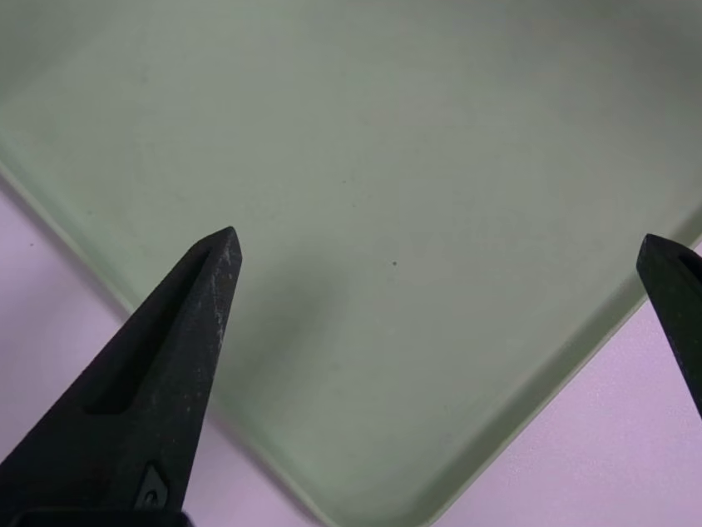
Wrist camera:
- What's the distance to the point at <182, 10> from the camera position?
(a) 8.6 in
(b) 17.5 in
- (a) 8.6 in
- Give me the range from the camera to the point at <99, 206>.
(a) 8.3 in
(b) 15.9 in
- (a) 8.3 in
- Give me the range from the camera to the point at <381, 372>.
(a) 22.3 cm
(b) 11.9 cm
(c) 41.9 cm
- (a) 22.3 cm
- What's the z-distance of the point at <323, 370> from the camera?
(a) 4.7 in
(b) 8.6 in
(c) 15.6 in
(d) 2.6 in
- (b) 8.6 in
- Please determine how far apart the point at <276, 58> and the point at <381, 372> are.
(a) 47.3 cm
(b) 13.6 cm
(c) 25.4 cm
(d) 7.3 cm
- (b) 13.6 cm
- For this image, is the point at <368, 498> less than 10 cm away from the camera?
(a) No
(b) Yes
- (a) No
